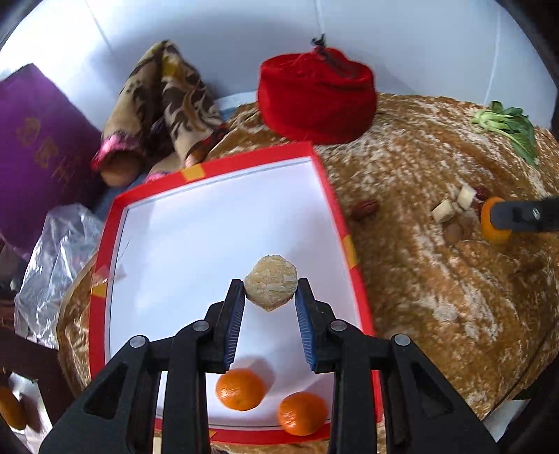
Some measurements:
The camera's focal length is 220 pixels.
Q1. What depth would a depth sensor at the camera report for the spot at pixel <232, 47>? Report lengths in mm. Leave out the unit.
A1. 269

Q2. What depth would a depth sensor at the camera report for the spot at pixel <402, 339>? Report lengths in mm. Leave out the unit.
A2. 61

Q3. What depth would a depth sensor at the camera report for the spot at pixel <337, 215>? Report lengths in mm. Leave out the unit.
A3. 165

